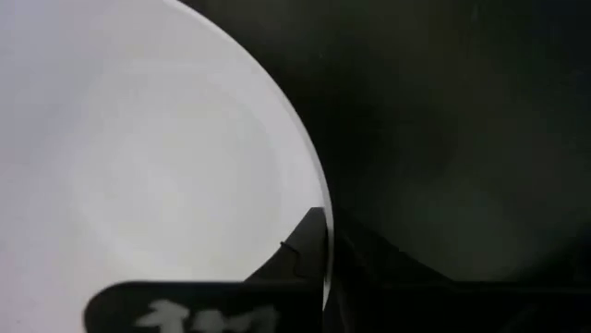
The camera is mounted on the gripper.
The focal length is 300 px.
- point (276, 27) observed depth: 136 mm
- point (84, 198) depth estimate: 135 mm
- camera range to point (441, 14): 129 mm
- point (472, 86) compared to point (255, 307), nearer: Point (255, 307)
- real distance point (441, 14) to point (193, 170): 128 mm
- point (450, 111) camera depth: 140 mm
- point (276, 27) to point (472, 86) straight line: 94 mm
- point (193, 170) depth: 130 mm
